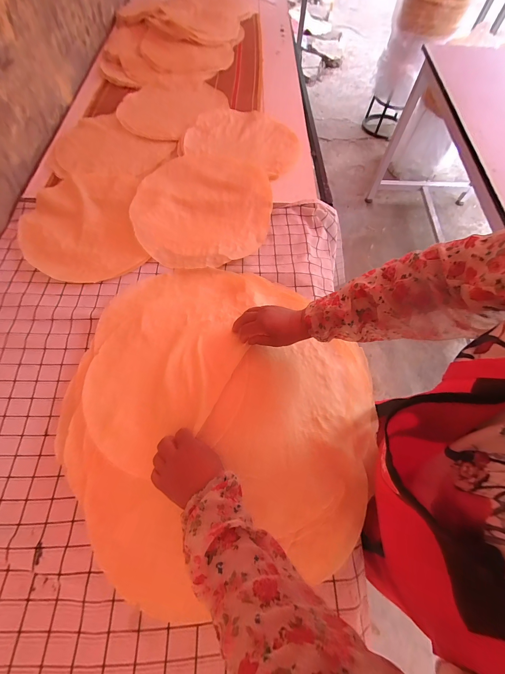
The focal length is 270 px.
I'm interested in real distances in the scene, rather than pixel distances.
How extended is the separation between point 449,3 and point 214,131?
1.83 m

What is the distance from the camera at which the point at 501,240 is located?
0.26 m

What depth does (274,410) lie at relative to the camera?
0.48 metres

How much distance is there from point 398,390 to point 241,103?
4.618 ft

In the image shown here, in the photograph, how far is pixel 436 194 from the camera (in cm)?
181.2

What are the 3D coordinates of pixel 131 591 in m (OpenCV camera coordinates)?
(-0.171, 0.359, 0.375)

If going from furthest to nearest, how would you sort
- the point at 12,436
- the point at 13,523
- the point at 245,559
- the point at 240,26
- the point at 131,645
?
the point at 240,26 > the point at 12,436 > the point at 13,523 > the point at 131,645 > the point at 245,559

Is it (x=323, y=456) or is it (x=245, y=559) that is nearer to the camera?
(x=245, y=559)

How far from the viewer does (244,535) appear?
0.990 ft

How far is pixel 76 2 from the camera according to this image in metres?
1.08

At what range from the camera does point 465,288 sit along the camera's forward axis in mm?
276

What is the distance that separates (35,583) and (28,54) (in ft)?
4.53

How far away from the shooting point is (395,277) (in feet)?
1.18

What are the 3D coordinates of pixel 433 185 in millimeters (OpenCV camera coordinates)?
(1222, -1019, 1789)

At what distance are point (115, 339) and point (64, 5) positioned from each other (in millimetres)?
1426

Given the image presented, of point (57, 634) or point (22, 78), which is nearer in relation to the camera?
point (57, 634)

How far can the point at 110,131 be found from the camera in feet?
2.86

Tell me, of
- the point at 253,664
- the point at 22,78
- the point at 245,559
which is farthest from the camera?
the point at 22,78

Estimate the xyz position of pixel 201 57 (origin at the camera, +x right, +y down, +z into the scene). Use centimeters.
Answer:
(-21.7, -117.7, 111.6)

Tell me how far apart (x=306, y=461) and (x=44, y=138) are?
123.6 centimetres

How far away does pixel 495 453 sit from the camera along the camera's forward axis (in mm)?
200

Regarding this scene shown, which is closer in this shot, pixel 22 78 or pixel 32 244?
pixel 32 244

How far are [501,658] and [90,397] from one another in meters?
0.56
